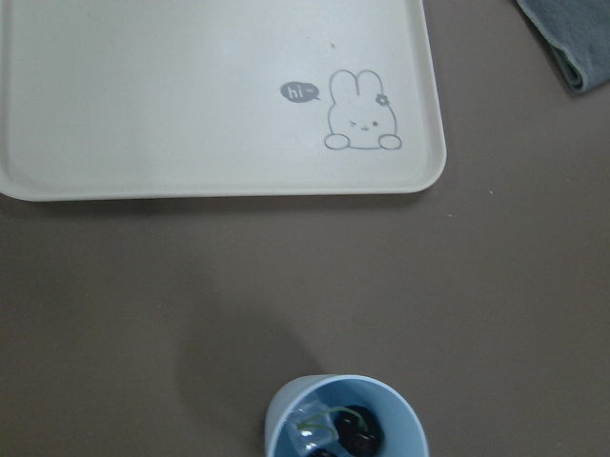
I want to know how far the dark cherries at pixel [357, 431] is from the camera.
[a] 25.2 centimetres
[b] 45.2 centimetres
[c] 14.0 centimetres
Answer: [a] 25.2 centimetres
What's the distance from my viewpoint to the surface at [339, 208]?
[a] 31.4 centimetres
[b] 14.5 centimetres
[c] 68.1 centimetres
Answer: [a] 31.4 centimetres
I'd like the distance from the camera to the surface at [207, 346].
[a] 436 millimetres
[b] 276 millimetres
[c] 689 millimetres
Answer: [b] 276 millimetres
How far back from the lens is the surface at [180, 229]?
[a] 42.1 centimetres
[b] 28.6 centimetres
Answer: [b] 28.6 centimetres
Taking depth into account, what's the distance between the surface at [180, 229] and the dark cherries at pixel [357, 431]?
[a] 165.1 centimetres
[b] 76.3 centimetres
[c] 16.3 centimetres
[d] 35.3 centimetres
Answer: [c] 16.3 centimetres
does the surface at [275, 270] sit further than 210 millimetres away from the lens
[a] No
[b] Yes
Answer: [b] Yes
